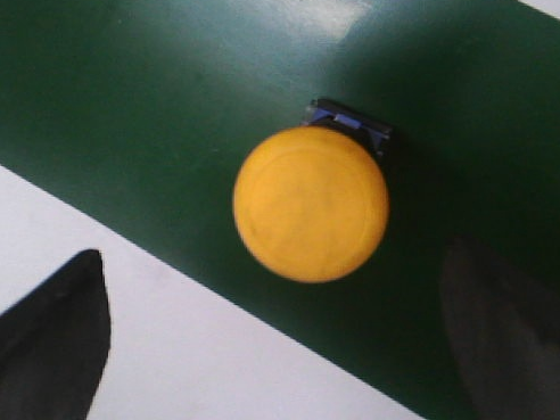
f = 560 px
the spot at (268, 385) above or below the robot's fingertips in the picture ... below
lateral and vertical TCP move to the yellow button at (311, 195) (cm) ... right: 0.6 / up: 1.4
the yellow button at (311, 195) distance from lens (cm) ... 12.5
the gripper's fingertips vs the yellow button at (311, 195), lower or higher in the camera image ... lower
